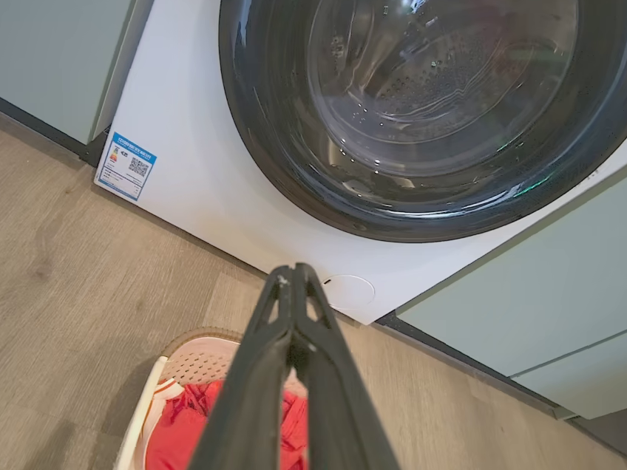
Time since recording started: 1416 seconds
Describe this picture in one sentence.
A gripper points down in front of a white front-loading washing machine set between pale cabinets, with a basket of red clothing on the wood-look floor.
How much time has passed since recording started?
1416 seconds have passed since recording started.
depth check: the laundry basket at pixel x=200, y=334 beyond the washing machine at pixel x=200, y=180? Write 1 for yes and 0 for no.
0
How far away does point x=608, y=342 sit from the point where this was shot? Reply in plain English.
Around 32.8 in.
What is the depth value of the red garment at pixel x=179, y=440? Reply in plain English.
The depth is 16.3 in.
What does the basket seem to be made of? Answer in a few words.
Light-coloured plastic
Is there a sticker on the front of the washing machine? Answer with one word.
Yes
Estimate, in the real 3D scene, the distance from the laundry basket at pixel x=200, y=334 to the red garment at pixel x=179, y=440. Reply in plain English.
Estimated: 4.9 in.
